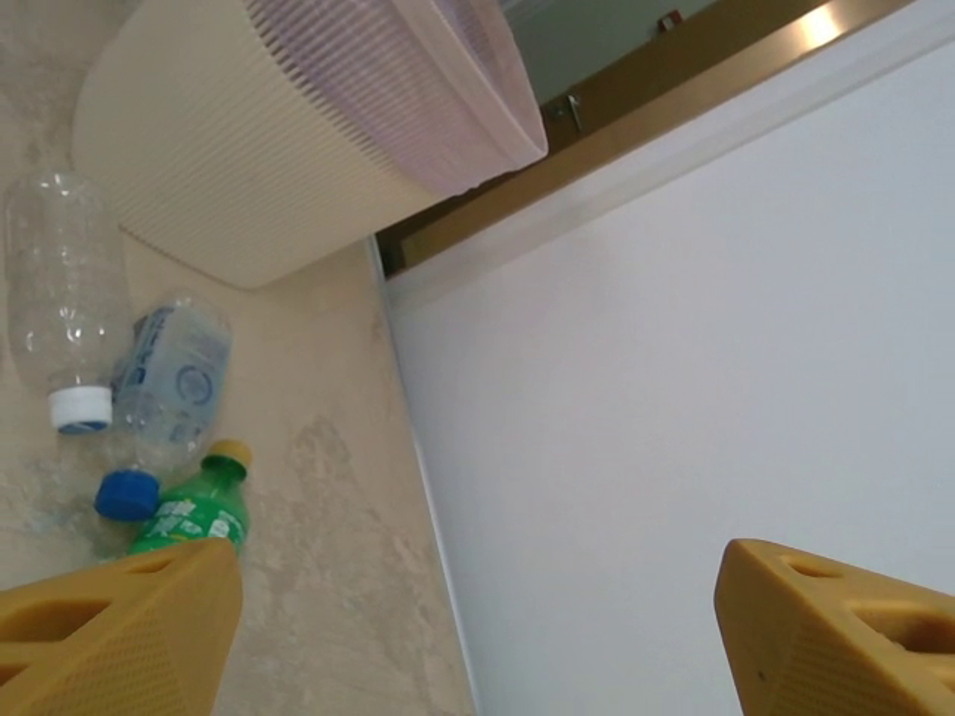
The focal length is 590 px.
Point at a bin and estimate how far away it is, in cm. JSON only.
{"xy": [299, 134], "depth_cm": 38.9}
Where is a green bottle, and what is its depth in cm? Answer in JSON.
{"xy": [194, 515], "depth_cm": 35.4}
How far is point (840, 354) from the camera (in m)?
0.595
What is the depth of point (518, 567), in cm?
70.9
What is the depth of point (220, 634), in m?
0.090
